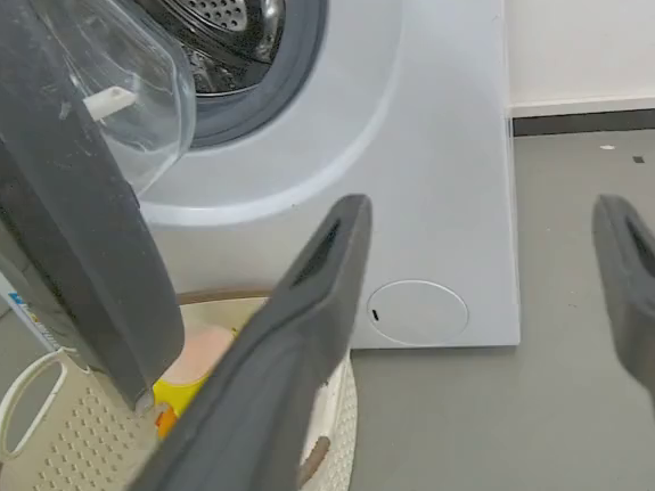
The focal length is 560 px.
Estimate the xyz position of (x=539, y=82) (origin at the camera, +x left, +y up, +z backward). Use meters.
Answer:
(-0.371, 0.289, -0.924)

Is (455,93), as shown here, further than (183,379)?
No

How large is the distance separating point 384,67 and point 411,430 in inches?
15.52

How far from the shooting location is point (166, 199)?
2.035 feet

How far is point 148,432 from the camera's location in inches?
28.18

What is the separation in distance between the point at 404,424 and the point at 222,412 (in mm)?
601

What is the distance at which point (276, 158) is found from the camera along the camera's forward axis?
55.3 cm

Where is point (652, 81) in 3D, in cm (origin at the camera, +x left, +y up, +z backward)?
(-56.2, 28.5, -86.1)

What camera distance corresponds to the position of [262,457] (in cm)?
7.0

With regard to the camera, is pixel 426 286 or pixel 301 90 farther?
pixel 426 286

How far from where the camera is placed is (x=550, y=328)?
67.6 cm

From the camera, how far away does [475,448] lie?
594 mm

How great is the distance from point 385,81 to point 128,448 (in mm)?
498

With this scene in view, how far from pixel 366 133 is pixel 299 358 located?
1.431 ft

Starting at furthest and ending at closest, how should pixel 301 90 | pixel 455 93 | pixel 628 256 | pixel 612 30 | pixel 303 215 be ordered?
pixel 612 30 → pixel 303 215 → pixel 301 90 → pixel 455 93 → pixel 628 256

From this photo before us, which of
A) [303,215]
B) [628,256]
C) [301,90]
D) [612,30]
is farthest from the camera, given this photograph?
[612,30]

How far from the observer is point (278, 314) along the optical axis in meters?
0.09

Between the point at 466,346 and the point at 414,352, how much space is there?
65 mm

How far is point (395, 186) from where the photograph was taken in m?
0.52

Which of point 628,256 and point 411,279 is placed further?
point 411,279

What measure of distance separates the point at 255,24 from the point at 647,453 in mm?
776

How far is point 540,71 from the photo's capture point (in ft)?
2.98

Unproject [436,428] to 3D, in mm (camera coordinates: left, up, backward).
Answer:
(-120, -201, -624)
